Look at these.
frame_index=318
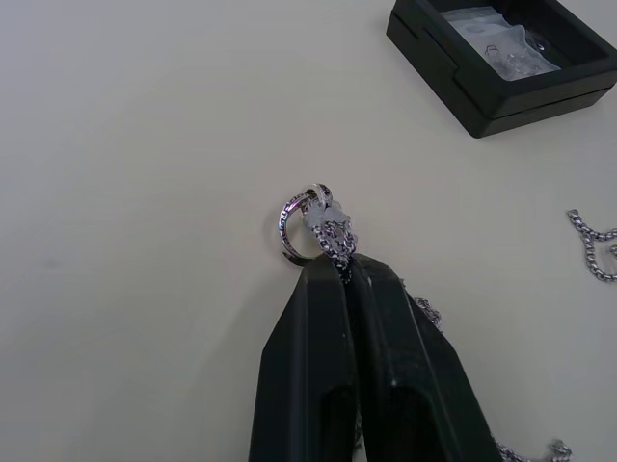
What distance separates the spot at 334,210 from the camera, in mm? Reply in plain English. The spot at 334,210 lies at roughly 100 millimetres from the camera.
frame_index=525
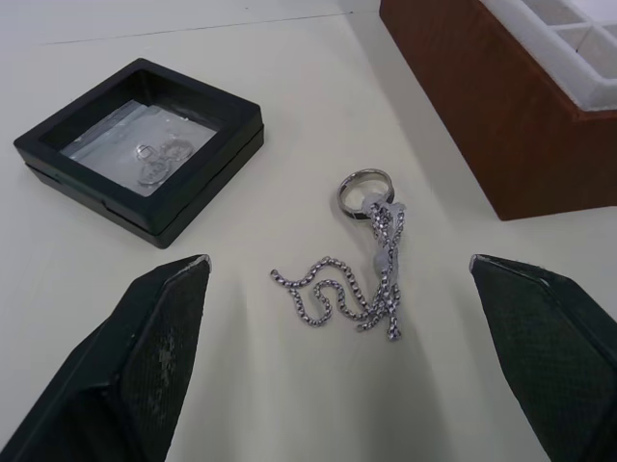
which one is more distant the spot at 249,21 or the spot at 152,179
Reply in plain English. As for the spot at 249,21 and the spot at 152,179, the farther away is the spot at 249,21.
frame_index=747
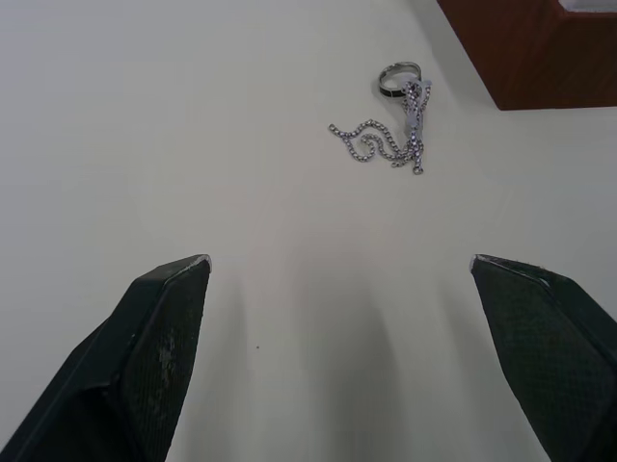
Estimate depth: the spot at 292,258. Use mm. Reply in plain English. The distance between the lens and the spot at 292,258 is 147 millimetres.
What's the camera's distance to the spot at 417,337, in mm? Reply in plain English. The spot at 417,337 sits 134 millimetres from the camera.
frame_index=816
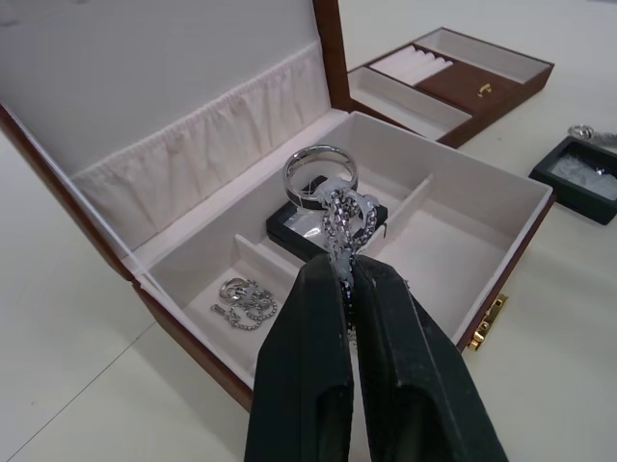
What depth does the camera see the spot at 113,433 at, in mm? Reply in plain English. The estimated depth of the spot at 113,433 from the camera is 223 millimetres.
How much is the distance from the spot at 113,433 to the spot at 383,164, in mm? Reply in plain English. Going straight from the spot at 113,433 to the spot at 383,164 covers 273 millimetres.
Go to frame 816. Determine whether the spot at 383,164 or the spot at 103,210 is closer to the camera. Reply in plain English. Depth-wise, of the spot at 383,164 and the spot at 103,210, the nearer is the spot at 103,210.
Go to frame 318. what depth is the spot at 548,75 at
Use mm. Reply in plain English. From the lens, the spot at 548,75 is about 138 millimetres away.
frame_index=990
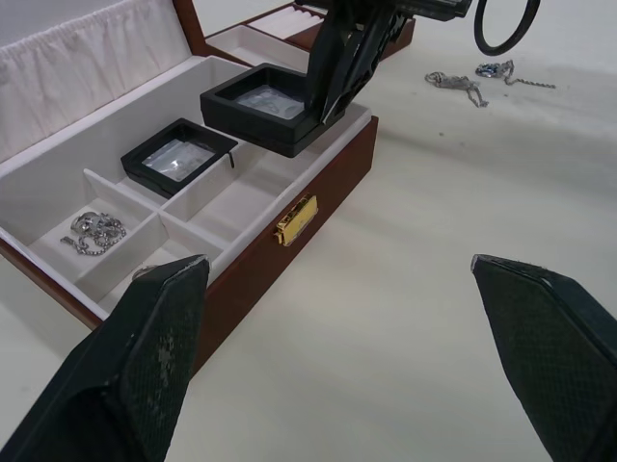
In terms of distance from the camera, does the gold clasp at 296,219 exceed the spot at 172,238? nope
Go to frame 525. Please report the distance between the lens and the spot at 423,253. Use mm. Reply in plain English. In camera coordinates, the spot at 423,253 has a depth of 145 millimetres.
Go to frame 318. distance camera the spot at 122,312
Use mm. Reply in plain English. The distance between the camera and the spot at 122,312 comes out to 96 millimetres.
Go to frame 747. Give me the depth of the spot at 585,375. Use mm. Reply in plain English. The range from the camera to the spot at 585,375 is 61 millimetres.
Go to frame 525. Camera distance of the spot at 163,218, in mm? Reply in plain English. The spot at 163,218 appears at a camera distance of 134 millimetres.
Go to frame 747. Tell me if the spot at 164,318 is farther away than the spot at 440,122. nope
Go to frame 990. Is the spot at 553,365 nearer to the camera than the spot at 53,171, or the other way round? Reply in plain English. The nearer to the camera, of the spot at 53,171 and the spot at 553,365, is the spot at 553,365.
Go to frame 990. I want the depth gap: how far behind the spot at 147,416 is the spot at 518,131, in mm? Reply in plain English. The spot at 518,131 is farther from the camera than the spot at 147,416 by 283 millimetres.
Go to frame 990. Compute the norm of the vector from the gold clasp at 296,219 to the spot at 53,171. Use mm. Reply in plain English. The distance from the gold clasp at 296,219 to the spot at 53,171 is 172 millimetres.
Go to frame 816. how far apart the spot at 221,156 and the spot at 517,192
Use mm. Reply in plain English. The actual distance between the spot at 221,156 and the spot at 517,192 is close to 204 millimetres.
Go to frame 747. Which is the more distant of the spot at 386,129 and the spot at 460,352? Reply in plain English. Between the spot at 386,129 and the spot at 460,352, the one lying at greater depth is the spot at 386,129.
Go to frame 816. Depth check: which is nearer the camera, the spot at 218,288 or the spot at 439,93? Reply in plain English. Measured from the camera, the closer of the spot at 218,288 and the spot at 439,93 is the spot at 218,288.
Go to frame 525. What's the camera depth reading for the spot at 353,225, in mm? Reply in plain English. The distance between the lens and the spot at 353,225 is 152 millimetres.
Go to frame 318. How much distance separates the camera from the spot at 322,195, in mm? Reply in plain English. The photo places the spot at 322,195 at a depth of 102 millimetres.
